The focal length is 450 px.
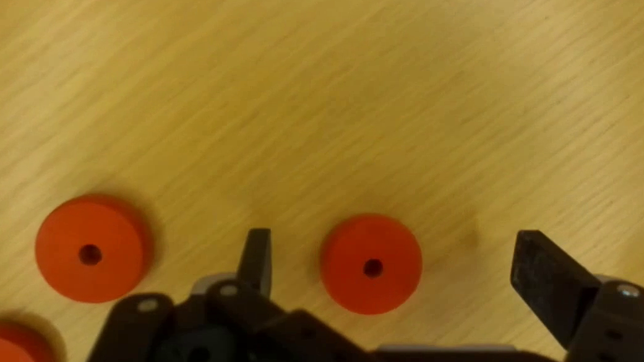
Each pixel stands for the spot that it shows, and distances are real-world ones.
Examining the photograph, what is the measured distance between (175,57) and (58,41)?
0.123ft

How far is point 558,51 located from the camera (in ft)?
0.548

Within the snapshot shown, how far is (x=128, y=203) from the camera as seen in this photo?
157 mm

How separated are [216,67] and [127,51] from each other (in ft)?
0.096

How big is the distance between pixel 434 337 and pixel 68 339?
13.9 cm

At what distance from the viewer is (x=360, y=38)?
0.158m

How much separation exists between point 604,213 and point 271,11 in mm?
148

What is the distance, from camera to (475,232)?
0.576 ft

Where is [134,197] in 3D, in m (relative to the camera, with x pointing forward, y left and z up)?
(0.158, 0.066, -0.006)

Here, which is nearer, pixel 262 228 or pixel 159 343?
pixel 159 343

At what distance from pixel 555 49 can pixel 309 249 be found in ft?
0.378

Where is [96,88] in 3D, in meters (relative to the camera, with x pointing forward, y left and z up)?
(0.150, 0.076, 0.031)

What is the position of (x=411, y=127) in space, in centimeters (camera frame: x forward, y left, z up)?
(16.5, -3.2, 1.9)

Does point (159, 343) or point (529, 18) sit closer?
point (159, 343)

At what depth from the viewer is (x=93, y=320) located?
16.4 cm

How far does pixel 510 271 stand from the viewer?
16.5 cm

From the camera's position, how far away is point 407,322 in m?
0.179

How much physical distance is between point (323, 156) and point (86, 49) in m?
0.087

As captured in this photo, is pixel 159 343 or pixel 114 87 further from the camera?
pixel 114 87

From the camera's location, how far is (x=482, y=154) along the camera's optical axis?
0.170m

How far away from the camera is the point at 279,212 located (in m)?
0.165
